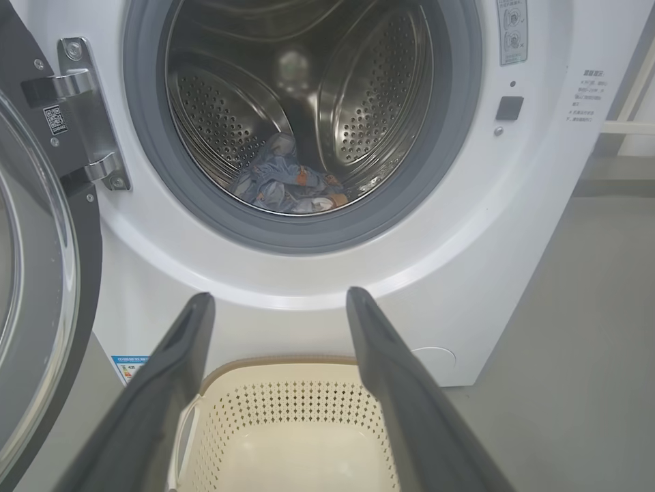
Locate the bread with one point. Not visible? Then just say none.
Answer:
none
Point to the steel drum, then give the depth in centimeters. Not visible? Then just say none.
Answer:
column 303, row 109, 61 cm
